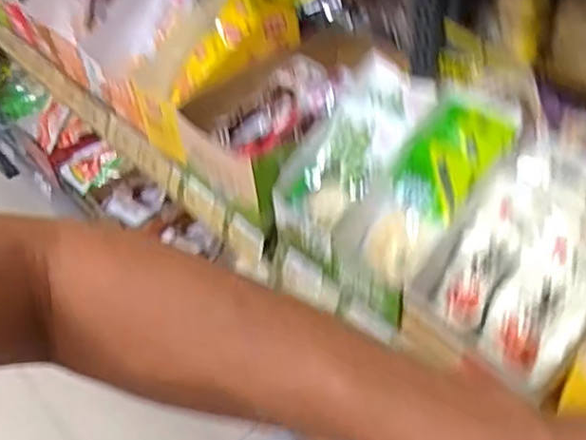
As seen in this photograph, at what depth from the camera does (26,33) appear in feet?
3.636

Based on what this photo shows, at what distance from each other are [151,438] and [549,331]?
0.818 m

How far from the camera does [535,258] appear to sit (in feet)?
1.772

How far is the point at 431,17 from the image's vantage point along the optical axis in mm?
722

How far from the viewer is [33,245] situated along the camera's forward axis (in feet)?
1.029

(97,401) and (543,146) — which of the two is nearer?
(543,146)

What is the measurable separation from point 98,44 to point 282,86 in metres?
0.334

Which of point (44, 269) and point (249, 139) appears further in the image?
point (249, 139)

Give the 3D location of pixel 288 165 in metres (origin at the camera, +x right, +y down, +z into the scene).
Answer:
(-0.005, -0.057, 0.705)

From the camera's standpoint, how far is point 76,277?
1.044 feet

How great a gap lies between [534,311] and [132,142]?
652 millimetres

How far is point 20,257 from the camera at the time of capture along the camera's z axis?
1.009 ft

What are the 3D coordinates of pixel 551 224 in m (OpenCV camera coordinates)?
(0.212, 0.004, 0.543)

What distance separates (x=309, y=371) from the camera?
296mm

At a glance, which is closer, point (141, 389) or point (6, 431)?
point (141, 389)

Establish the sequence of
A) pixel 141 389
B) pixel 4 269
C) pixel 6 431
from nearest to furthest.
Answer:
pixel 4 269 < pixel 141 389 < pixel 6 431

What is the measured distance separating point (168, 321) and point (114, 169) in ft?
2.939

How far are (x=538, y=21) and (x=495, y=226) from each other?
0.214m

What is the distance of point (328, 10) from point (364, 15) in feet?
0.435

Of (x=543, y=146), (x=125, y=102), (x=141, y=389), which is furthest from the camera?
(x=125, y=102)

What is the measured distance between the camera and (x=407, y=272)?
61.4cm

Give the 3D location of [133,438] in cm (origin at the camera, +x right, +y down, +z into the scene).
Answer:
(-26.9, 37.0, 115.4)

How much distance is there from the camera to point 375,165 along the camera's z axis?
668 millimetres
